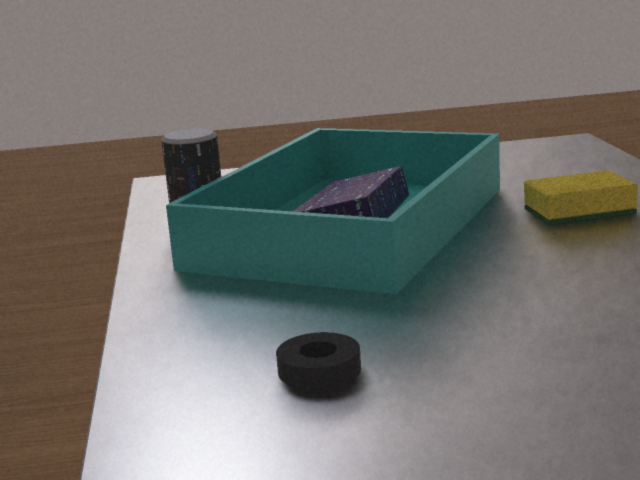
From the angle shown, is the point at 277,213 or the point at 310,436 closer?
the point at 310,436

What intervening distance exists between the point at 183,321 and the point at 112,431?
0.208 meters

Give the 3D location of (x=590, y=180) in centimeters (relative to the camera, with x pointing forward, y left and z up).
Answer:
(117.4, -32.2, 7.1)

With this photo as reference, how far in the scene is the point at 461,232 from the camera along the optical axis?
1.137 metres

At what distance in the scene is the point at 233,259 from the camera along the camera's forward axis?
1.040 m

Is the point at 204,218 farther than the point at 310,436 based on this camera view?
Yes

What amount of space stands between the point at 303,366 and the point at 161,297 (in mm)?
268

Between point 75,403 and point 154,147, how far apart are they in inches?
119.96

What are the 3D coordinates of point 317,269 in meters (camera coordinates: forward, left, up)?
(0.999, 0.003, -0.030)

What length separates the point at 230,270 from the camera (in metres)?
1.046

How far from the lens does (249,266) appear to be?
1.034m

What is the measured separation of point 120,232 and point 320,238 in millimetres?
3115

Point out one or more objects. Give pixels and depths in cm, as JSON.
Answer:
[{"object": "sponge", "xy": [580, 197], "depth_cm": 113.6}]

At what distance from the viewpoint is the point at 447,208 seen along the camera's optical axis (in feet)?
3.596

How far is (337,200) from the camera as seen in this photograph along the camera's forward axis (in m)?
1.043

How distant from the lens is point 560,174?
134.3 centimetres

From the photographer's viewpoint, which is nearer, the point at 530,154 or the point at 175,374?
the point at 175,374

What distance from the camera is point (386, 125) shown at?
18.368 ft
